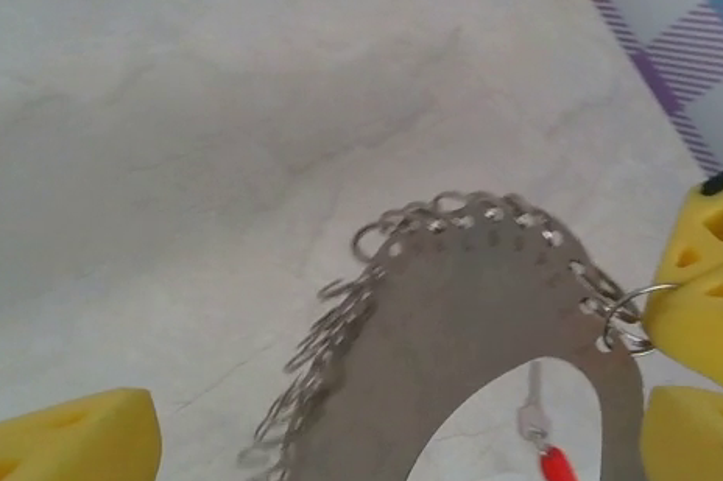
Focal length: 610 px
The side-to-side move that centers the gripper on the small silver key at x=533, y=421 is 8.9 centimetres to the right.
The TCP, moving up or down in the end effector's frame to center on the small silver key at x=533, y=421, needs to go 23.3 centimetres down.
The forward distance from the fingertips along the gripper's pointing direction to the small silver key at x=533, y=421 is 21.8 centimetres.
